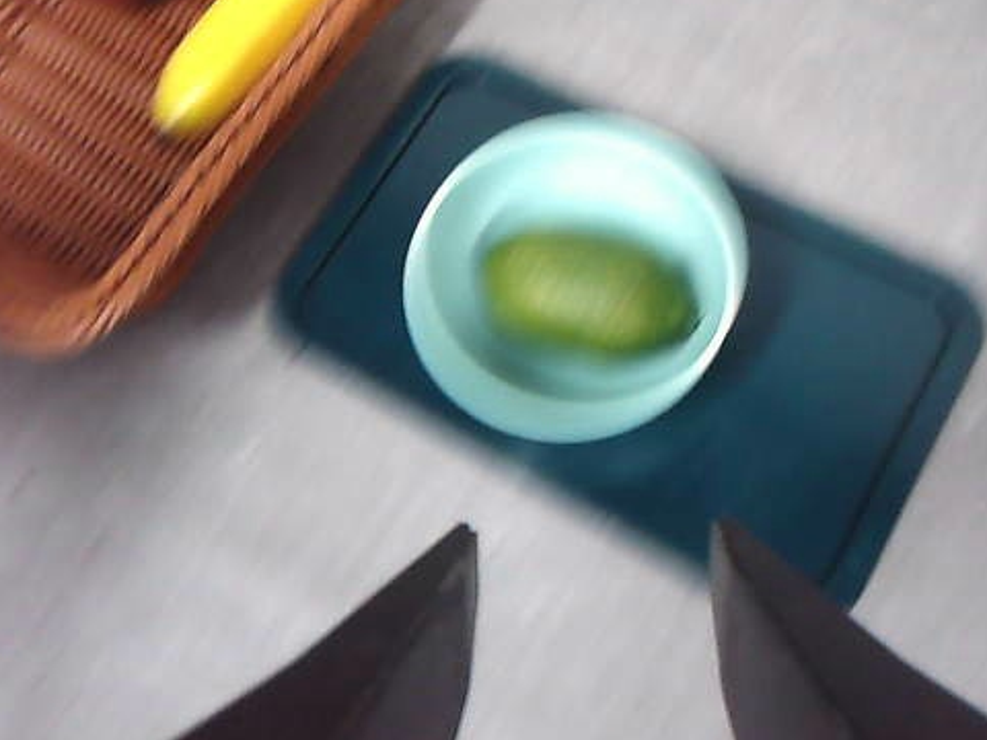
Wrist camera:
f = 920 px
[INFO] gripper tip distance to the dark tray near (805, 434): 25.8 cm
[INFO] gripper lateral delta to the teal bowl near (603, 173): 0.5 cm right
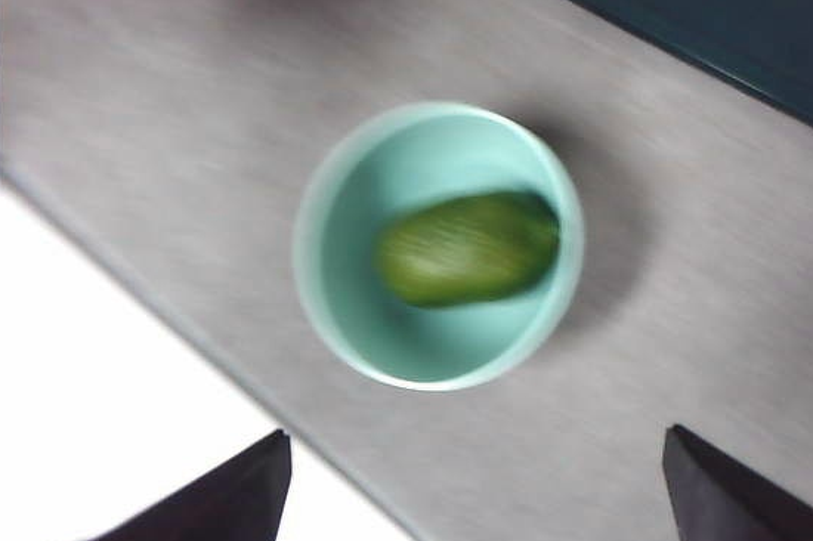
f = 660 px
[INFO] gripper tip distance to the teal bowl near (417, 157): 20.5 cm
